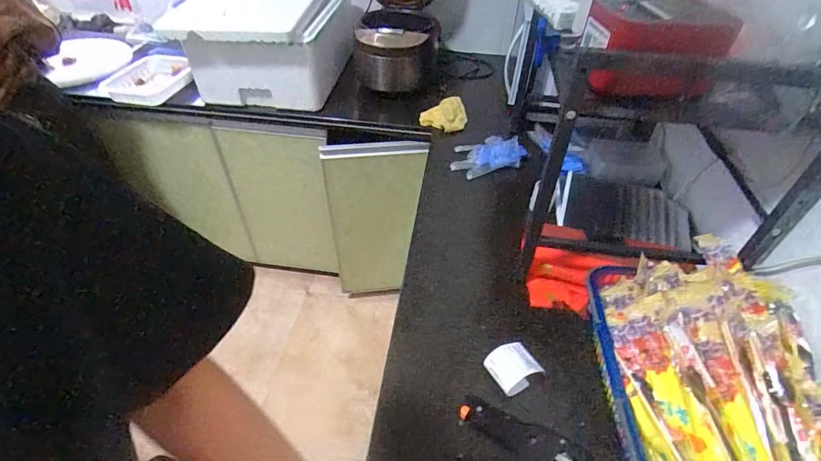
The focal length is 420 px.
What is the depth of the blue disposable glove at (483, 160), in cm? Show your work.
Edge pixels: (450, 169), (525, 149)
Actual span ~ 19.7 cm
Span in pixels = sqrt((525 - 450)**2 + (169 - 149)**2) = 78 px
Depth = focal length * actual span / span in pixels = 420 * 19.7 / 78 = 106.1 cm
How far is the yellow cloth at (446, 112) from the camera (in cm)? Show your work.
Edge pixels: (419, 115), (467, 115)
Actual span ~ 13.8 cm
Span in pixels = 467 - 419 = 48 px
Depth = focal length * actual span / span in pixels = 420 * 13.8 / 48 = 120.8 cm
